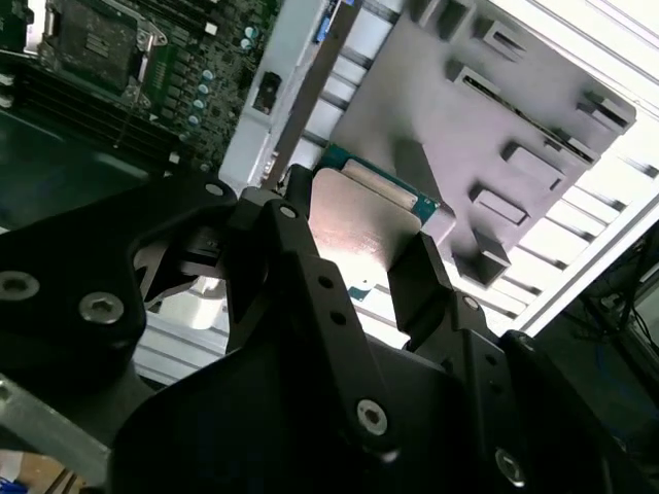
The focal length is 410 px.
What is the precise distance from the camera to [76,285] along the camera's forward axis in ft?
0.211

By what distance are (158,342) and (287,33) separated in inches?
18.00

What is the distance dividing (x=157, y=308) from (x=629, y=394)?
2051 mm

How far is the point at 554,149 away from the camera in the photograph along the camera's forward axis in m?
0.362

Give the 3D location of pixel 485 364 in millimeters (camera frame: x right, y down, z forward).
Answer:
(34, 26, 89)

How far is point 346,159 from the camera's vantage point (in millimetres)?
136

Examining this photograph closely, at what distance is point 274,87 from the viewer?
0.646 ft

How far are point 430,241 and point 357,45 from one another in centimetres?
25.1

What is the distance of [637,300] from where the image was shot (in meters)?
1.282

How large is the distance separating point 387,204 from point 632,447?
239.5cm

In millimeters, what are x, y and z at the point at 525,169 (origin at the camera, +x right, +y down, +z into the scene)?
(176, -68, 362)

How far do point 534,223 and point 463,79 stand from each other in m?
0.168

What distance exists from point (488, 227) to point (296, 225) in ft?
1.140

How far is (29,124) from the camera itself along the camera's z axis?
14.24 inches

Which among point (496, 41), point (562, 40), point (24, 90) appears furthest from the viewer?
point (24, 90)

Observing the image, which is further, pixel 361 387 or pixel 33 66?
pixel 33 66

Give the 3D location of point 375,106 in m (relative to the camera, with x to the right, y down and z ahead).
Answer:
(0.042, -0.121, 0.356)

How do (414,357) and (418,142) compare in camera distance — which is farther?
(418,142)

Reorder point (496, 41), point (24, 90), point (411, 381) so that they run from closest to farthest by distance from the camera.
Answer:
1. point (411, 381)
2. point (496, 41)
3. point (24, 90)

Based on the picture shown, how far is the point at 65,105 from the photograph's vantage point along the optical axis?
357 mm

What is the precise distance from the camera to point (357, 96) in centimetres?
35.3

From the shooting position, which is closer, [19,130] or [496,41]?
[496,41]

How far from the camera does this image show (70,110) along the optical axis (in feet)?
1.178
